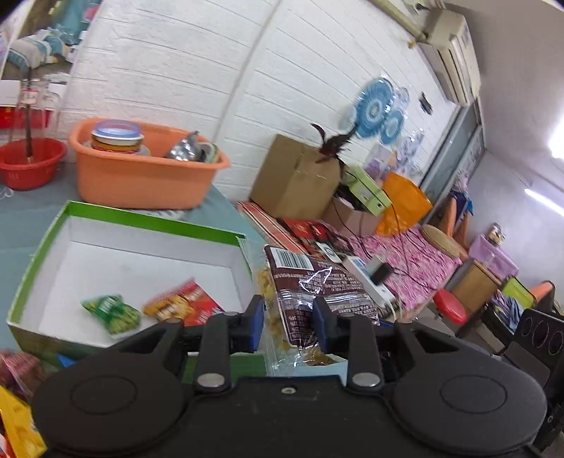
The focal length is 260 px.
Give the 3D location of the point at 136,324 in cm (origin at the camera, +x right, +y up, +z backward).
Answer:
(-16.4, -8.9, -23.9)

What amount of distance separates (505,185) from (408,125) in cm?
250.6

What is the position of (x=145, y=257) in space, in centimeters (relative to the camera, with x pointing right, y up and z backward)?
(-21.2, -2.4, -34.9)

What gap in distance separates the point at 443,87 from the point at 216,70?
1.465 m

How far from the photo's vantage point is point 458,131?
183.7 centimetres

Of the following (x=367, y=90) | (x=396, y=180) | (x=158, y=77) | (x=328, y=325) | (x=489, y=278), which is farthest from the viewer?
(x=489, y=278)

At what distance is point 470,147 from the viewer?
2226mm

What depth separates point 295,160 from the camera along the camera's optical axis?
0.778 metres

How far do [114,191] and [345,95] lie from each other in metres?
0.879

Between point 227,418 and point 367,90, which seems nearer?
point 227,418

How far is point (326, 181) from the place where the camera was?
0.890 metres

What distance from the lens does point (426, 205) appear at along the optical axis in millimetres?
1199

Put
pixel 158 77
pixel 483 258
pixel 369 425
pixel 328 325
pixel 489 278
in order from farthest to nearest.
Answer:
1. pixel 483 258
2. pixel 489 278
3. pixel 158 77
4. pixel 328 325
5. pixel 369 425

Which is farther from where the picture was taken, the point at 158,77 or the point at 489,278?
the point at 489,278

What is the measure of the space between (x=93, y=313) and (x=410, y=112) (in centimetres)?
157.2

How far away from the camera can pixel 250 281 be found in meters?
0.357

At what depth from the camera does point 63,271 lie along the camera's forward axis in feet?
0.810

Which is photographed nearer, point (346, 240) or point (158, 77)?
point (158, 77)

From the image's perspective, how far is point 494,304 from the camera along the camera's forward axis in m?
1.604

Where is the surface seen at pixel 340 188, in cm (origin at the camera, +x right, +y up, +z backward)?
(20.5, 21.1, -102.1)

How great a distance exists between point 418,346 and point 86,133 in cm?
60.4

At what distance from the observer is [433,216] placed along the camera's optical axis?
2.575 m

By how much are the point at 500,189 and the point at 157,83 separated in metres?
3.784
